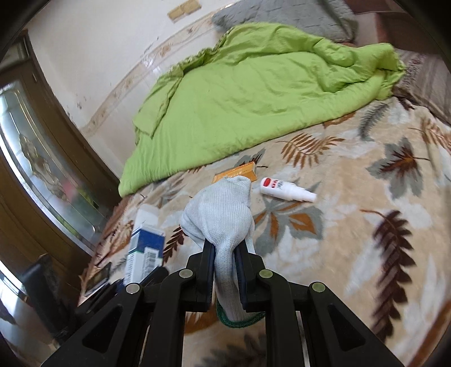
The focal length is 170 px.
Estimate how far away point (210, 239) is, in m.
0.106
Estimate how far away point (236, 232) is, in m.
0.105
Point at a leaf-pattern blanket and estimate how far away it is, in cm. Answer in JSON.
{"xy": [366, 226], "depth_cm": 15.8}
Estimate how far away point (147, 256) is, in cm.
16.8
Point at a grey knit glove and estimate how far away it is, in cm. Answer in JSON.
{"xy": [223, 223], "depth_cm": 10.8}
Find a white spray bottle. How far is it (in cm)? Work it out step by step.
Location: (285, 189)
Edge pixels: (286, 200), (290, 182)
Span in the image = √((290 - 286)² + (200 - 182)²) = 18 px
True span ≈ 2.9 cm
Distance from the camera = focal length · true span / span in the image = 170 · 2.9 / 18 = 27.4 cm
